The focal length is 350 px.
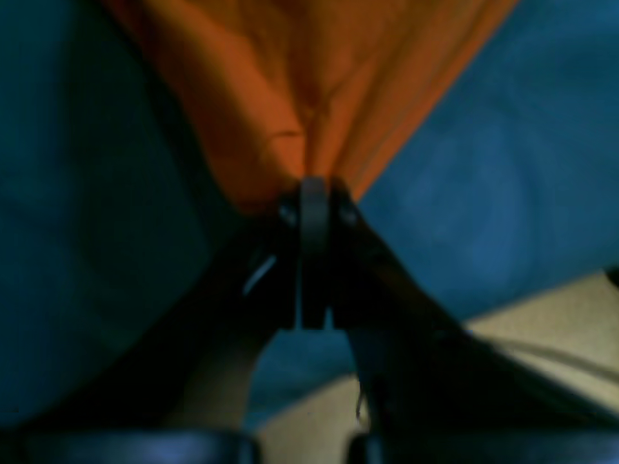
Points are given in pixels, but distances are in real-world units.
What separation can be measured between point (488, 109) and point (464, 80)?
0.023 metres

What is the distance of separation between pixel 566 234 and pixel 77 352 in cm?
29.7

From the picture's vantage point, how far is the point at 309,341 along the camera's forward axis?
0.203 m

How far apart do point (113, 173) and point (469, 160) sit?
20.8cm

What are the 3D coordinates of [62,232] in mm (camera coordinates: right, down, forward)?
(-140, 0, 199)

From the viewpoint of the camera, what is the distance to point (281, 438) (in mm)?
947

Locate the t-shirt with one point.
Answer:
[294,96]

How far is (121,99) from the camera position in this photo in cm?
20.2

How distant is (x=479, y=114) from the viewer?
210 mm

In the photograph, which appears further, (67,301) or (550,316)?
(550,316)

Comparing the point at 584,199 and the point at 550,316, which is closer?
the point at 584,199

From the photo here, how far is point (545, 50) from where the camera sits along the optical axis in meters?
0.211

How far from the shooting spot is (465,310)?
0.688 ft

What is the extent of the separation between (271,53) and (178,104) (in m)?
0.061

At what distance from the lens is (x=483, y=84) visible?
21.0 centimetres

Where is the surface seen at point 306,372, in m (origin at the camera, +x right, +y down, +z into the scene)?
(-0.002, 0.082, 0.203)

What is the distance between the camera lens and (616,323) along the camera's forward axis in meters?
0.988
